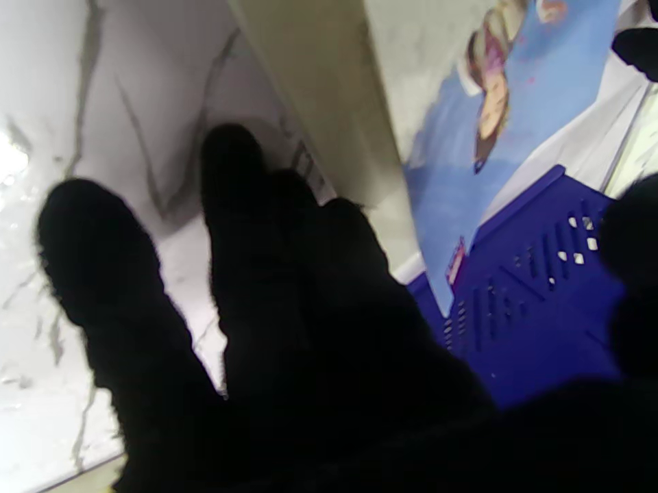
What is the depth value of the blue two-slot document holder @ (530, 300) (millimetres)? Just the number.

213

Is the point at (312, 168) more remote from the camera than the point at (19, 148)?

yes

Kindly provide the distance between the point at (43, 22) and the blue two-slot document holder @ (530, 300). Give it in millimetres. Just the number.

235

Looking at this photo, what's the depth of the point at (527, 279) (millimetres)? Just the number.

221

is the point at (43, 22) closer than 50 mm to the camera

no

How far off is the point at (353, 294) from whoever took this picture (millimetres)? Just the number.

89

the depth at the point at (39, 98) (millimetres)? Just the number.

76

